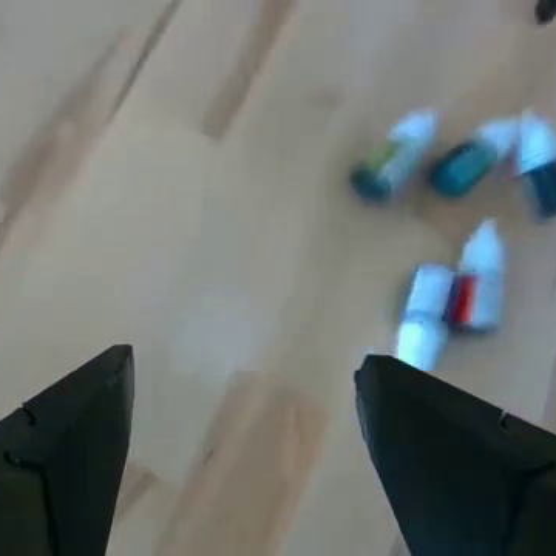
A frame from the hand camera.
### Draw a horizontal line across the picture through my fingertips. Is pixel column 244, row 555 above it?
No.

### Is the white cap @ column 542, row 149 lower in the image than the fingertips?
No.

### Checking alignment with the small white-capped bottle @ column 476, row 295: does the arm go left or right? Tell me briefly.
Right, that's it.

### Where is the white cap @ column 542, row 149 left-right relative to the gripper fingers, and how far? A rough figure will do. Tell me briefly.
Roughly 140mm to the right.

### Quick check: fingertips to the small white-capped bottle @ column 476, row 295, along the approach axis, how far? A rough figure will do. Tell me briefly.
Roughly 89mm.

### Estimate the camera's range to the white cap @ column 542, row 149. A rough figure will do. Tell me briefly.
Around 220mm.

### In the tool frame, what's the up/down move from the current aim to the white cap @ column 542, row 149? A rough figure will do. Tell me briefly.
36mm up relative to the gripper axis.

